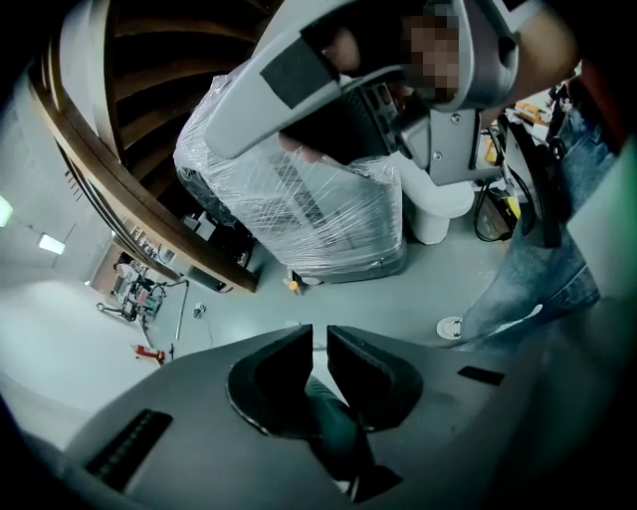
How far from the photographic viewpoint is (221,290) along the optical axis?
4.871ft

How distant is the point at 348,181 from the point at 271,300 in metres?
1.166

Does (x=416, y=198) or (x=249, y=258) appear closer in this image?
(x=416, y=198)

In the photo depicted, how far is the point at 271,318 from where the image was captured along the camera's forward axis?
46.82 inches

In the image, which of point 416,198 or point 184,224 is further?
point 184,224

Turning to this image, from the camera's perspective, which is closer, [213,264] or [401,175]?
[401,175]

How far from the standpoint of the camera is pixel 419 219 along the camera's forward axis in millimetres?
913

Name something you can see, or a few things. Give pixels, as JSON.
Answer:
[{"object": "dark handle", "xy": [335, 429]}]

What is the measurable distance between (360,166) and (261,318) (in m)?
1.323

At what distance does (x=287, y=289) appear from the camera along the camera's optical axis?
127.3cm

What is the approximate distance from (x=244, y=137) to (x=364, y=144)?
0.321 feet

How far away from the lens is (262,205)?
551 millimetres

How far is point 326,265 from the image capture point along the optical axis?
33.67 inches

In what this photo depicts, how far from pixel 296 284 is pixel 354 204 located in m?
0.771

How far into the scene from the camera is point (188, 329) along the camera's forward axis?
5.006 ft

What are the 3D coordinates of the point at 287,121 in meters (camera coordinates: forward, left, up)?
(0.062, 0.016, 0.069)

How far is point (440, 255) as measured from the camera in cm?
90.8

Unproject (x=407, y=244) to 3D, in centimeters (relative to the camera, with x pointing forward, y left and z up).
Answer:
(105.4, -67.9, 7.8)
